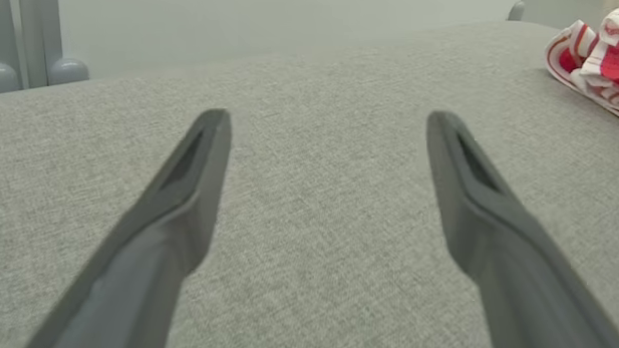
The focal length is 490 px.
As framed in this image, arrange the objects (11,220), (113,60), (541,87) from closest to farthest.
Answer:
(11,220), (541,87), (113,60)

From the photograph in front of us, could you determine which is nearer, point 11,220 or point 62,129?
point 11,220

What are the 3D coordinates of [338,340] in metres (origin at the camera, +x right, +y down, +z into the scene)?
(0.009, 0.052, 0.165)

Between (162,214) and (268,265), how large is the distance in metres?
0.110

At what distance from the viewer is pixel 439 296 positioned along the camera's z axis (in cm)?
18.4

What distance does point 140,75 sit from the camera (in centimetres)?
29.9

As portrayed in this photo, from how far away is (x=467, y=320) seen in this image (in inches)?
7.01

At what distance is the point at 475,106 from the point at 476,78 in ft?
0.181

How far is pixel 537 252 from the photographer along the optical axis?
2.98 inches

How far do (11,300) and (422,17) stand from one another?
0.847m

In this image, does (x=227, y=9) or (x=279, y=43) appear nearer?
(x=227, y=9)

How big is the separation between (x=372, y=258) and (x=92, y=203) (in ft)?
0.366

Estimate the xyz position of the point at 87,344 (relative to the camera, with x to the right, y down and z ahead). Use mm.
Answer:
(-26, 20, 62)

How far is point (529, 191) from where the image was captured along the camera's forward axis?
246 millimetres

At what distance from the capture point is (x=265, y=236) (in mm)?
195

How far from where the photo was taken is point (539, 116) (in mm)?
317

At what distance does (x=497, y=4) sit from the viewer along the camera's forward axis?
0.994m

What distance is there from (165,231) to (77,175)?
0.507ft

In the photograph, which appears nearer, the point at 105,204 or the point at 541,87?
the point at 105,204

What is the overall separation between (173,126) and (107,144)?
33 millimetres

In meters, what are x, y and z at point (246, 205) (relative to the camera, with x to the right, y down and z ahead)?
(-0.026, 0.012, 0.208)

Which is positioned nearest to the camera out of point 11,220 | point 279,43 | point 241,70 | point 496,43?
point 11,220

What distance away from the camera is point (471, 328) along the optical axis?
176 millimetres
